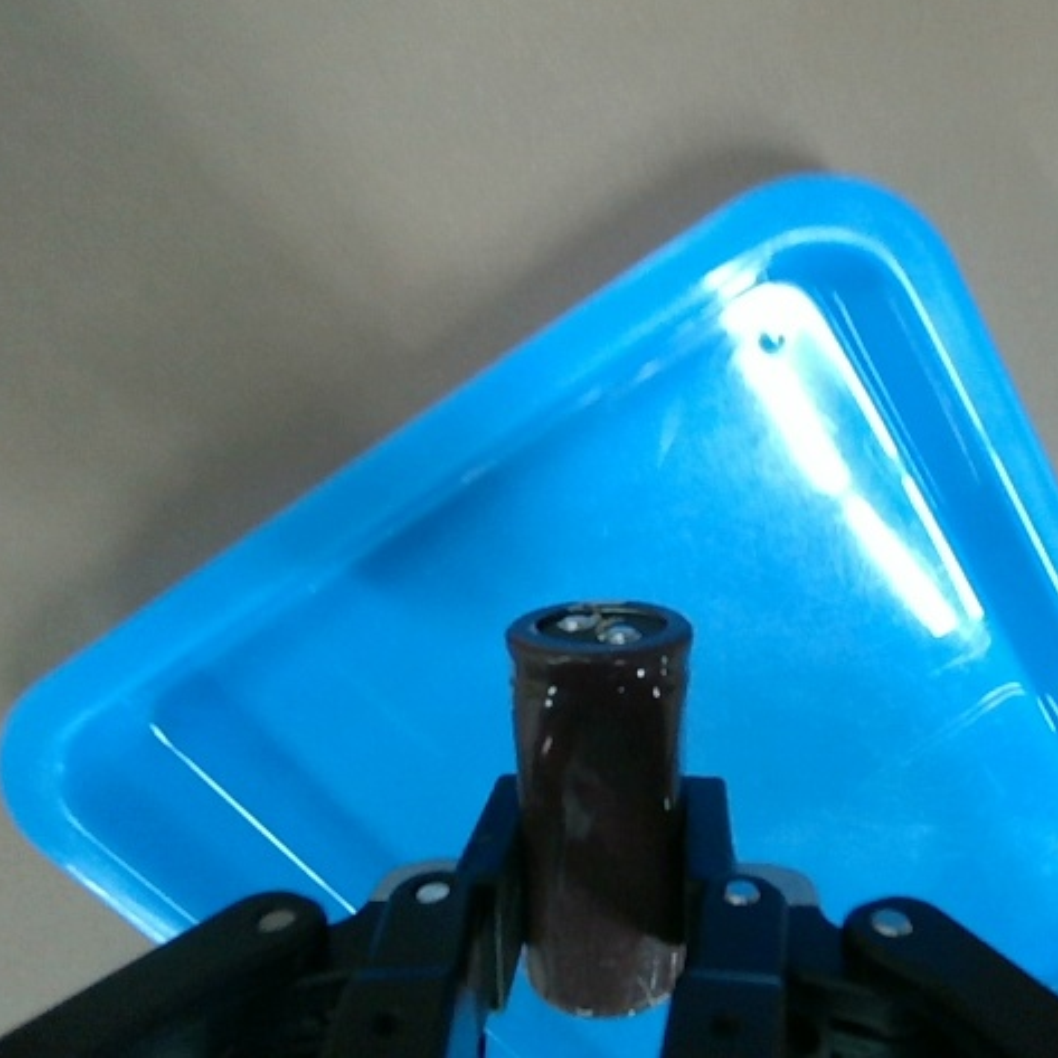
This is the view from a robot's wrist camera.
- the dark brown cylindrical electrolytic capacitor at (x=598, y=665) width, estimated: 1 inch
